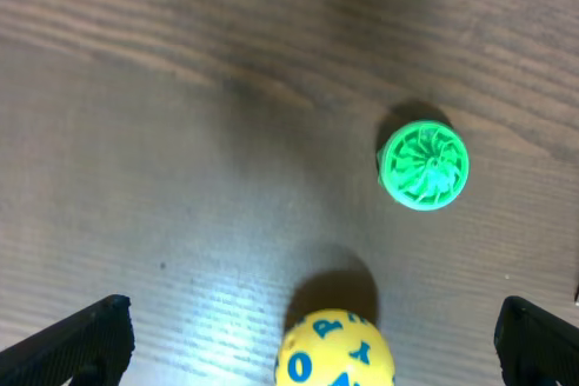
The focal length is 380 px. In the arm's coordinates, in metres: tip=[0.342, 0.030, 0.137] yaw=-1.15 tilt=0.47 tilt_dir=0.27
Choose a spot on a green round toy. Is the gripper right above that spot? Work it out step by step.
Green round toy: at (421, 157)
Where the gripper would land: (289, 238)
Error right in the picture ≈ 0.074 m
Error up in the picture ≈ 0.051 m
Picture right, in the arm's axes = (cos(yaw), sin(yaw)) = (cos(-1.15), sin(-1.15)) = (0.408, -0.913)
Picture up, in the arm's axes = (-sin(yaw), cos(yaw)) = (0.913, 0.408)
Move = error right × picture right + error up × picture up = 0.074 × (0.408, -0.913) + 0.051 × (0.913, 0.408) = (0.077, -0.047) m
New position = tip + move = (0.342, 0.030) + (0.077, -0.047) = (0.419, -0.017) m
Length of the move = √(0.077² + (-0.047)²) = 0.090 m
Lined up (within 0.02 m)? 0.090 ≥ 0.02, so no
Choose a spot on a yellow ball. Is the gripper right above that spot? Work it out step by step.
Yellow ball: at (333, 357)
Where the gripper would land: (289, 238)
Error right in the picture ≈ 0.020 m
Error up in the picture ≈ -0.051 m
Picture right, in the arm's axes = (cos(yaw), sin(yaw)) = (cos(-1.15), sin(-1.15)) = (0.408, -0.913)
Picture up, in the arm's axes = (-sin(yaw), cos(yaw)) = (0.913, 0.408)
Move = error right × picture right + error up × picture up = 0.020 × (0.408, -0.913) + (-0.051) × (0.913, 0.408) = (-0.038, -0.039) m
New position = tip + move = (0.342, 0.030) + (-0.038, -0.039) = (0.304, -0.009) m
Length of the move = √((-0.038)² + (-0.039)²) = 0.054 m
Lined up (within 0.02 m)? 0.054 ≥ 0.02, so no
